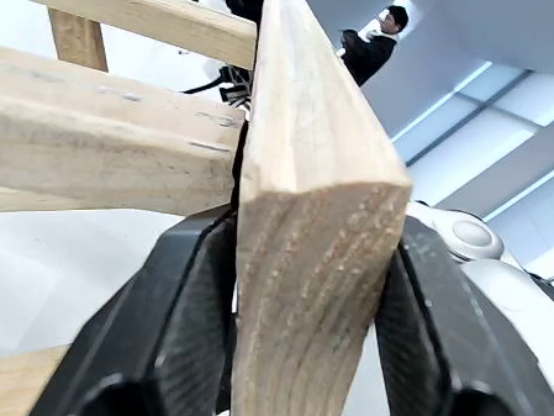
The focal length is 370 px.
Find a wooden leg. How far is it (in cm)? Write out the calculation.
Location: (325, 180)
Edges: (238, 232), (396, 243)
Span in the image = sqrt((396 - 238)^2 + (243 - 232)^2) = 158 px
Physical span: about 2.9 cm
Depth = focal length * physical span / span in the image = 370 * 2.9 / 158 = 6.8 cm
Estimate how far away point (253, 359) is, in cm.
7.6
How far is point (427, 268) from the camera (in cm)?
6.5
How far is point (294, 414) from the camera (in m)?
0.084
